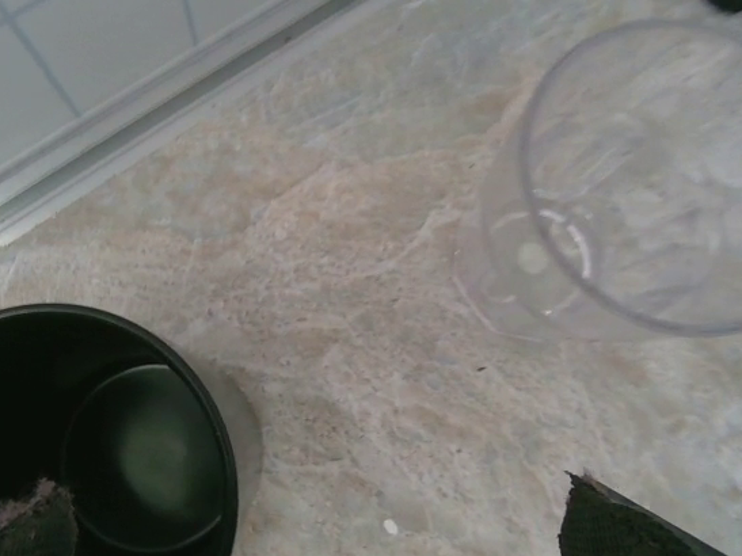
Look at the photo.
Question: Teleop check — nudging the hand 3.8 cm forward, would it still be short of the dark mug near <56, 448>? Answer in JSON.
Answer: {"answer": true}

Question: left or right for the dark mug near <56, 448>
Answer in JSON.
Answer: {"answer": "left"}

